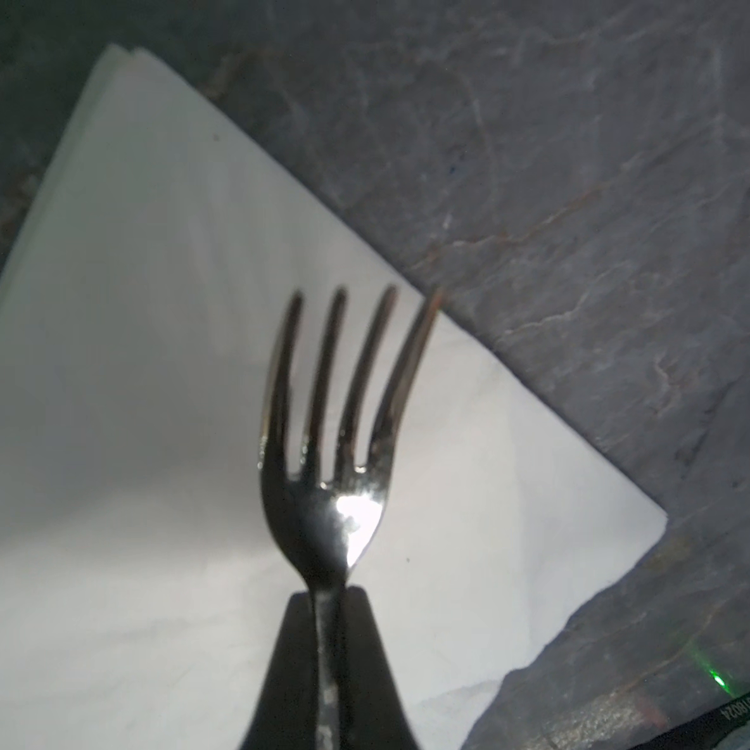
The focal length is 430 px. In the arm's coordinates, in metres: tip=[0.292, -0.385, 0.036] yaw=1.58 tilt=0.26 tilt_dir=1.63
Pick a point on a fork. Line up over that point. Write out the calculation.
Fork: at (324, 515)
Where the gripper would land: (293, 553)
Gap right in the image ≈ 0.002 m
Gap up in the image ≈ 0.029 m
Image right, in the arm's axes = (cos(yaw), sin(yaw)) = (cos(1.58), sin(1.58)) = (-0.009, 1.000)
Image up, in the arm's axes = (-sin(yaw), cos(yaw)) = (-1.000, -0.009)
Move = gap right × image right + gap up × image up = 0.002 × (-0.009, 1.000) + 0.029 × (-1.000, -0.009) = (-0.029, 0.002) m
New position = tip + move = (0.292, -0.385) + (-0.029, 0.002) = (0.263, -0.383) m
Length of the move = √((-0.029)² + 0.002²) = 0.029 m
Lined up to begin with (within 0.02 m)? 0.029 ≥ 0.02, so no
